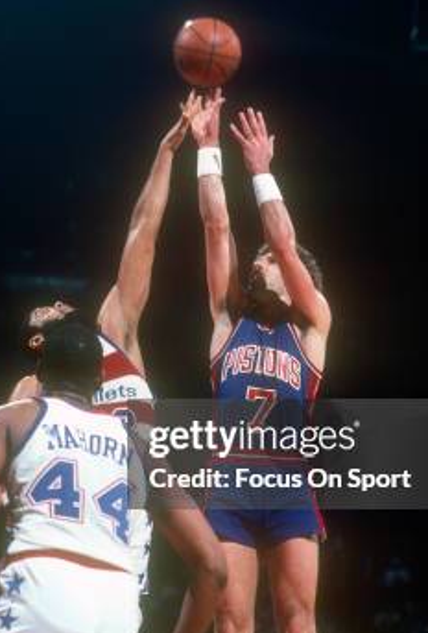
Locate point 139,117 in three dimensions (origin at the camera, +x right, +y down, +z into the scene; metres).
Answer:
(-0.92, -2.45, 18.22)

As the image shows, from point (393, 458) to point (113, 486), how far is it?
548 inches

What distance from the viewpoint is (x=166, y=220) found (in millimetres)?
18390

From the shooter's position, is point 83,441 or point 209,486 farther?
point 209,486

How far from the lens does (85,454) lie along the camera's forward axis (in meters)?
4.64

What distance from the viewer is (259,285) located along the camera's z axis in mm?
7355

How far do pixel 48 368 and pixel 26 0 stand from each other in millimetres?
11579

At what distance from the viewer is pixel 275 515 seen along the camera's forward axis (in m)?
6.85

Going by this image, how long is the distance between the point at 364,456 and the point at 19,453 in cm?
1382

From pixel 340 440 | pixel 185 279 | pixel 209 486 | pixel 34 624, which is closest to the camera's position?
pixel 34 624

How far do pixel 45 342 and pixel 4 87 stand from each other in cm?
1273

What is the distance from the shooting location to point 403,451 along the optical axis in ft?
60.4

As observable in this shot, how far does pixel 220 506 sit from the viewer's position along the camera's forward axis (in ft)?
22.6

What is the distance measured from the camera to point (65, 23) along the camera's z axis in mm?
16456

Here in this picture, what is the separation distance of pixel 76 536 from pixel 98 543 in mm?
75

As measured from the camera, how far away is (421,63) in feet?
55.4

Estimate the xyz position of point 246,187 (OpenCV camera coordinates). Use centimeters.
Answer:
(38, -153, 1762)

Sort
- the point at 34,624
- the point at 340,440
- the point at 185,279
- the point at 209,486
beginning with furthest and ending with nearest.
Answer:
1. the point at 185,279
2. the point at 340,440
3. the point at 209,486
4. the point at 34,624

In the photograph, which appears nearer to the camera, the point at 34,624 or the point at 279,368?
the point at 34,624

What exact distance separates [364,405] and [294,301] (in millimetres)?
11727

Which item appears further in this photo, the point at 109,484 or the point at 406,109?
the point at 406,109

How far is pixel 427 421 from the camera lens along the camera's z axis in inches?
717

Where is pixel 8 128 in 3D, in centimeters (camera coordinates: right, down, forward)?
(-254, -232, 1828)
